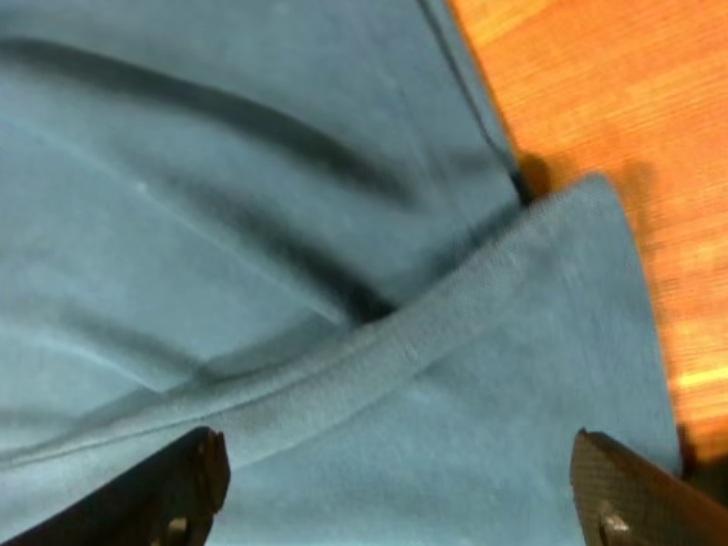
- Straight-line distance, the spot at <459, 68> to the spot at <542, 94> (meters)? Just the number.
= 0.027
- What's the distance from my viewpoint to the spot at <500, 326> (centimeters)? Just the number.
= 16.9
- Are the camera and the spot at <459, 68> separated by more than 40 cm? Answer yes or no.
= no
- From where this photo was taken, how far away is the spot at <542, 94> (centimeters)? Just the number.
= 14.7
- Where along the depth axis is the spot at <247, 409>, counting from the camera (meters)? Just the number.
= 0.219
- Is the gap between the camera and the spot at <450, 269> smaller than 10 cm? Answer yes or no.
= no
